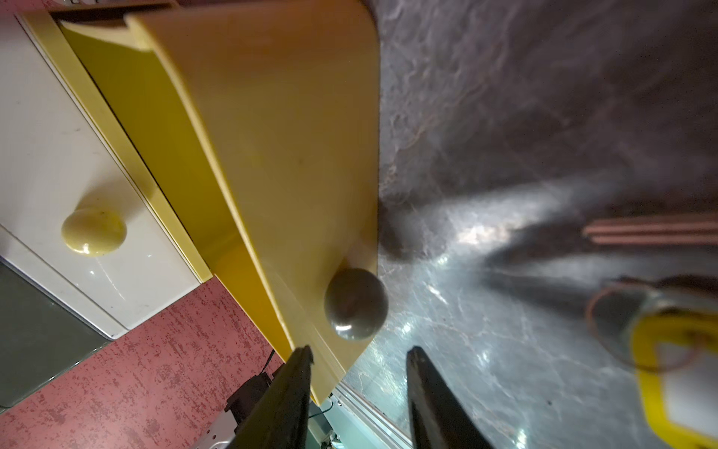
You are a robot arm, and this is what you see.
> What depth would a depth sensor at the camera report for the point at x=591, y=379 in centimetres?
About 8.0 centimeters.
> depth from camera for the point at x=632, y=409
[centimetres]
About 7.5 centimeters.
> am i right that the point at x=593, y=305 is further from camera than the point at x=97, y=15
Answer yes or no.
No.
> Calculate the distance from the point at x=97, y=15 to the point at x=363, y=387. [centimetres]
About 36.8 centimeters.
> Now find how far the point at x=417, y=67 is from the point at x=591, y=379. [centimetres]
About 10.6 centimeters.
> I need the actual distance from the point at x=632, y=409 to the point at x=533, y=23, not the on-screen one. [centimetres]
About 10.4 centimeters.
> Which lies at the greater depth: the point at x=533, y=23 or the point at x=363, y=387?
The point at x=363, y=387.
